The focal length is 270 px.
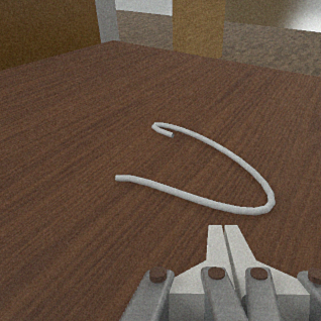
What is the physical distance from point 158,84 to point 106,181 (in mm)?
239

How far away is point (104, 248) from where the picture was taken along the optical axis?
0.210m

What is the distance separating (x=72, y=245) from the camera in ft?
0.704

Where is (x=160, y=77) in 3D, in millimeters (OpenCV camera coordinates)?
(0, -152, 472)

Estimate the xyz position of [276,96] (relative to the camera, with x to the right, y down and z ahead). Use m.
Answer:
(0.182, -0.100, 0.390)

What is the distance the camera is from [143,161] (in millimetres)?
283

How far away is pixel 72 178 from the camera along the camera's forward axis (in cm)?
27.0

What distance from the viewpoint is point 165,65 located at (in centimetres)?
52.5

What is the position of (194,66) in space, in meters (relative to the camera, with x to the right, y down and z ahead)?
(0.069, -0.192, 0.515)

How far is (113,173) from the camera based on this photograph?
0.892ft

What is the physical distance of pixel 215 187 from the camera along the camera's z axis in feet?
0.814

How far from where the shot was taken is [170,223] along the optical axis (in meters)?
0.222

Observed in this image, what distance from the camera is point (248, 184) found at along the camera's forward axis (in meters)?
0.248
